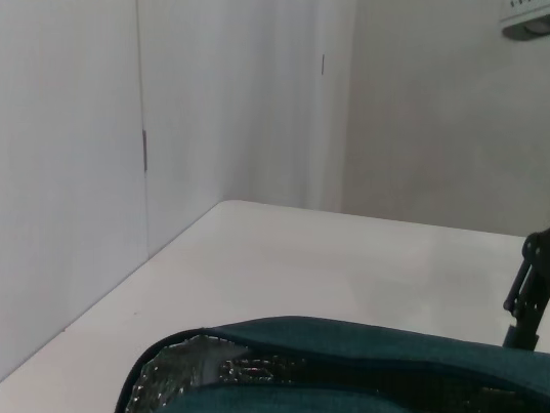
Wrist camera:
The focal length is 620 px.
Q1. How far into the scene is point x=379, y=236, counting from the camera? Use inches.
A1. about 32.2 inches

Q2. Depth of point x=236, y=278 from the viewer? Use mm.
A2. about 680 millimetres

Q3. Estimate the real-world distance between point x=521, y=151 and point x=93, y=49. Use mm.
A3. about 1444 millimetres

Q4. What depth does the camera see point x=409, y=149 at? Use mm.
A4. about 1798 millimetres

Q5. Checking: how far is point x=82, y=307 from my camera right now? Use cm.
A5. about 58.2 centimetres

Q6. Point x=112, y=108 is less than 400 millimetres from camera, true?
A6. no

